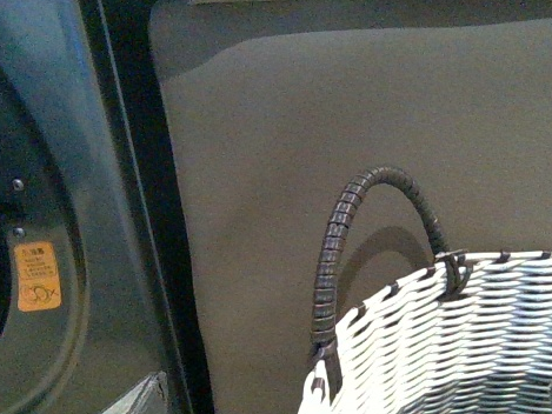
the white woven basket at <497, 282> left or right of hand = right
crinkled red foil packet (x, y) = no crinkled red foil packet in this image
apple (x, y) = not in this picture
